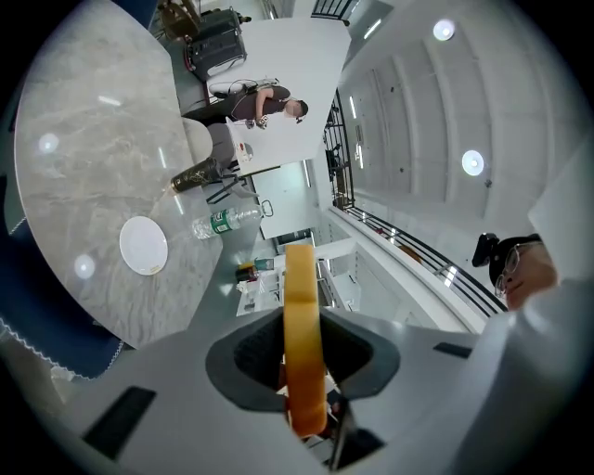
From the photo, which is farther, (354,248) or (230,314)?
(354,248)

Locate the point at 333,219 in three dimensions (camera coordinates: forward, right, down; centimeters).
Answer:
(402.4, 104.1, -55.7)

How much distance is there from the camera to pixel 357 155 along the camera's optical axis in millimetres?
4683

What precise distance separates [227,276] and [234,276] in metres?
0.229

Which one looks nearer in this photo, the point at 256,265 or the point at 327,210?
the point at 256,265

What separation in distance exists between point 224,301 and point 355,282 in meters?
1.882

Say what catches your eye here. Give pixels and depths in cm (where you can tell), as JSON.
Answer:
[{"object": "plate", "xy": [143, 244]}, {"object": "bread", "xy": [303, 343], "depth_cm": 8.0}]

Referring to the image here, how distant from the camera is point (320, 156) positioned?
3.941 m

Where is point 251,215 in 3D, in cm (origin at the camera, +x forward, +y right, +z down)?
(51.2, -17.5, -8.6)

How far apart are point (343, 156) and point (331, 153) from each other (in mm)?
438

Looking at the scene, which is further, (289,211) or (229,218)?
(289,211)

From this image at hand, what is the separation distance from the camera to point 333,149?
4.093 m

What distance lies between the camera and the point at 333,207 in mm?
4543

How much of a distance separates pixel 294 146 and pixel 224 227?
2.849 meters

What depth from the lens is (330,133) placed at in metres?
3.841

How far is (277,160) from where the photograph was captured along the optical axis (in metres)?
2.694

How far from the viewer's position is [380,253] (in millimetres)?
2210

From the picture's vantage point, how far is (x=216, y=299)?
156.1 cm
